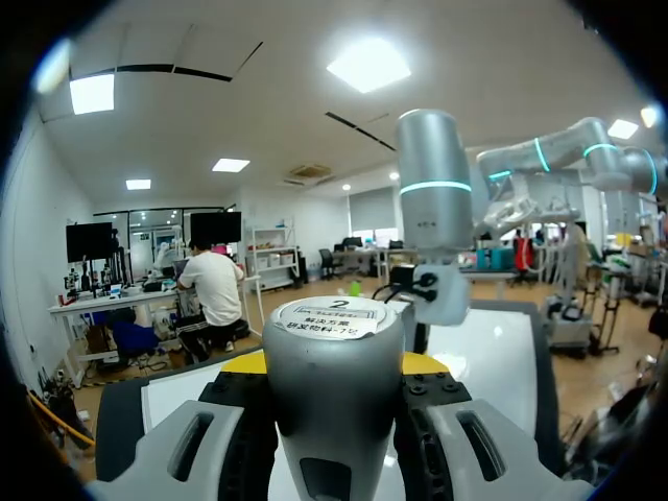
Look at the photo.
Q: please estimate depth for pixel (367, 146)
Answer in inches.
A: Roughly 134.4 inches.
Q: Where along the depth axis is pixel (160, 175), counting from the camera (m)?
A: Roughly 3.026 meters.
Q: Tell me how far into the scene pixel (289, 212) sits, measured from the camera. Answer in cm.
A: Roughly 546.8 centimeters.
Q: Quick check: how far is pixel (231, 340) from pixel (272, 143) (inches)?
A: Roughly 110.9 inches.
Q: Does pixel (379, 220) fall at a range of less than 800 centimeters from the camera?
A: Yes.
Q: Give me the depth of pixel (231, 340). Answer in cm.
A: Roughly 168.0 centimeters.
